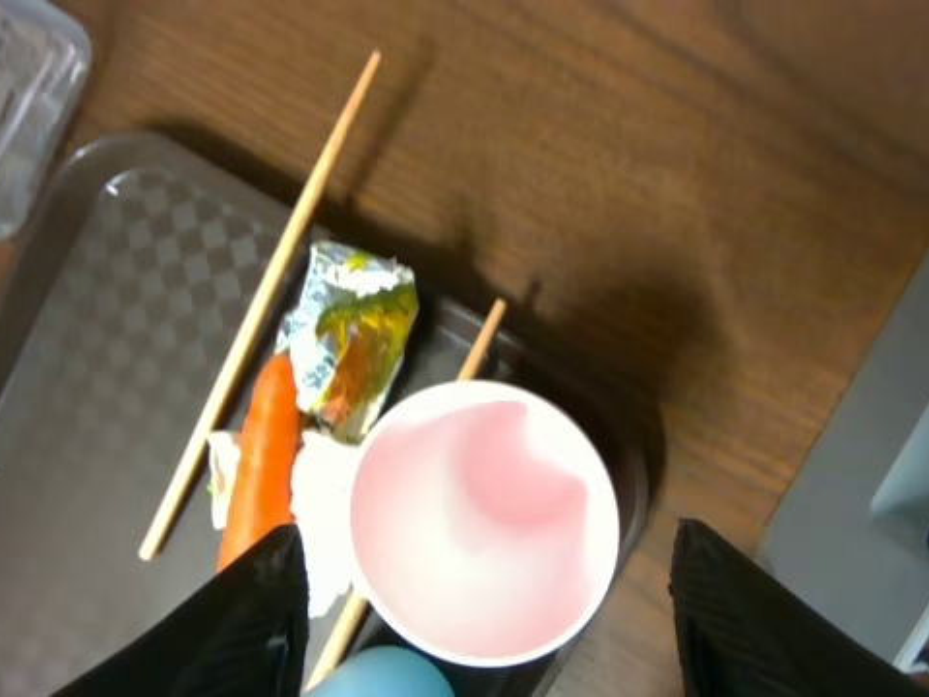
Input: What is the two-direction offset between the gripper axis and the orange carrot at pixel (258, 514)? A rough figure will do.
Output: Left 0.09 metres, down 0.09 metres.
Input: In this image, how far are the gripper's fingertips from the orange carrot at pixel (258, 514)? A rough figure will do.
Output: 0.18 metres.
